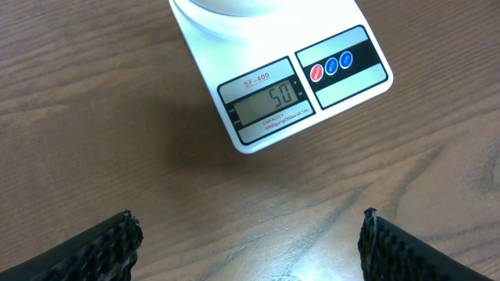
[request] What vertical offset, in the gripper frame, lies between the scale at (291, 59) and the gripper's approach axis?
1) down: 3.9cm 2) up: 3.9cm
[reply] 2
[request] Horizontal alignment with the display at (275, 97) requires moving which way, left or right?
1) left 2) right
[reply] 2
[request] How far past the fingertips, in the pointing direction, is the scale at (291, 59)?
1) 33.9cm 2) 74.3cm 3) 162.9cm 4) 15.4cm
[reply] 4
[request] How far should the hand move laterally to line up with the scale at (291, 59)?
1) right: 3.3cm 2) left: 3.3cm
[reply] 1
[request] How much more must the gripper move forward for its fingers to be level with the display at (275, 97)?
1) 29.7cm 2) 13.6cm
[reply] 2
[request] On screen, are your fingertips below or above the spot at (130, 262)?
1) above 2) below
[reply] 1
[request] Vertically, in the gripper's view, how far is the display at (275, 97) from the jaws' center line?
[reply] Up: 1.1cm.
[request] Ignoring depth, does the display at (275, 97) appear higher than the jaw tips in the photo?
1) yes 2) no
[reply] 1
